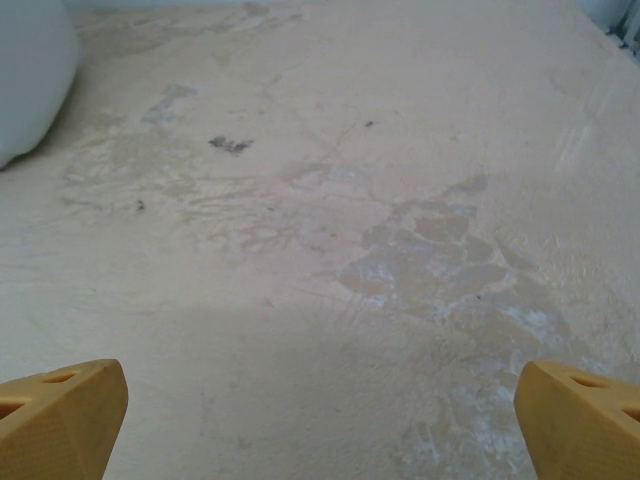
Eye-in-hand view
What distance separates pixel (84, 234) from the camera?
Pixel (84, 234) appears at a camera distance of 22.8 cm.

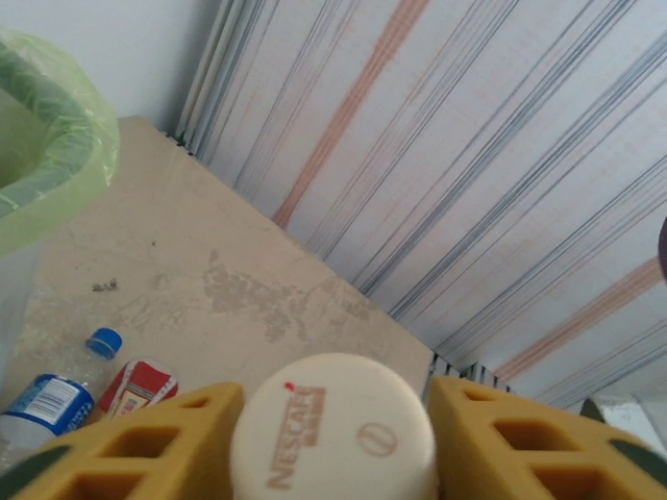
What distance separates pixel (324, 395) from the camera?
Pixel (324, 395) appears at a camera distance of 7.7 cm.

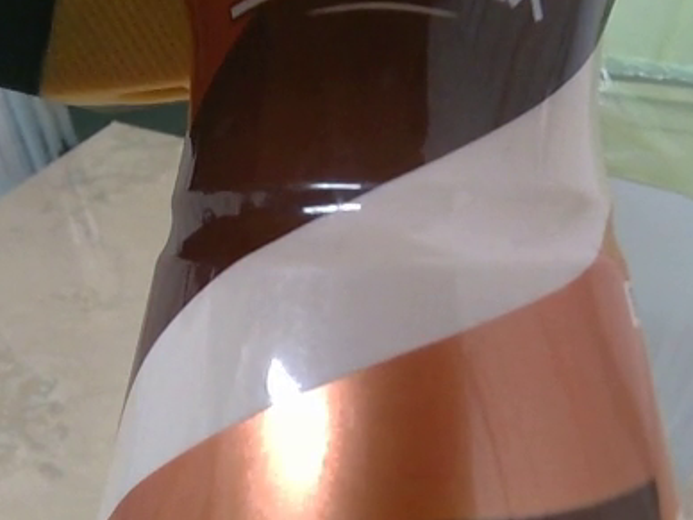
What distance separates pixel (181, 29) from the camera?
Pixel (181, 29) appears at a camera distance of 9.0 cm.

